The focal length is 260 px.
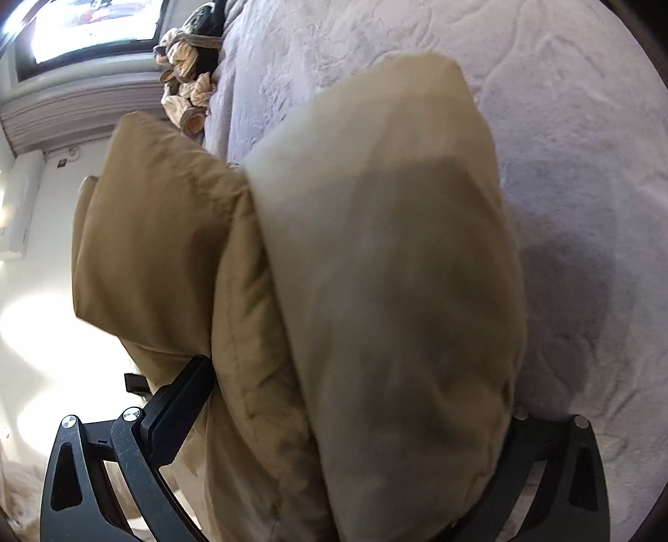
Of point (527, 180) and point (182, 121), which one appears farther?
point (182, 121)

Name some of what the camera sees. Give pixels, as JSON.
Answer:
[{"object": "jacket", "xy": [374, 246]}, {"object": "bedspread", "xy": [566, 118]}, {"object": "air conditioner", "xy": [18, 213]}, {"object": "window", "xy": [90, 23]}]

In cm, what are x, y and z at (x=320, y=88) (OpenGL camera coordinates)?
(-0.8, 11.9, -14.2)

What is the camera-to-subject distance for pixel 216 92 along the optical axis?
21.34 inches

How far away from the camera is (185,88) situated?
25.21 inches

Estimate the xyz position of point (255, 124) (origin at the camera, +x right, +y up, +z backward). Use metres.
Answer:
(-0.088, 0.168, -0.259)

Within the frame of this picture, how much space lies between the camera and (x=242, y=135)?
0.310m

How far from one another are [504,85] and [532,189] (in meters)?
0.035

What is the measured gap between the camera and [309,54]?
0.488ft

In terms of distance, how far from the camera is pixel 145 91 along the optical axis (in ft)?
3.789

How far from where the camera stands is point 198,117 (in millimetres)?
705

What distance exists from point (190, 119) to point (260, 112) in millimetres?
699

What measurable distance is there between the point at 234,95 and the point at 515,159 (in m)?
0.448

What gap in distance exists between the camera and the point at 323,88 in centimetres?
13.8

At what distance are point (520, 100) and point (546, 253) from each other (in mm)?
45

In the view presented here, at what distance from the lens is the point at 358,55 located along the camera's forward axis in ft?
0.349
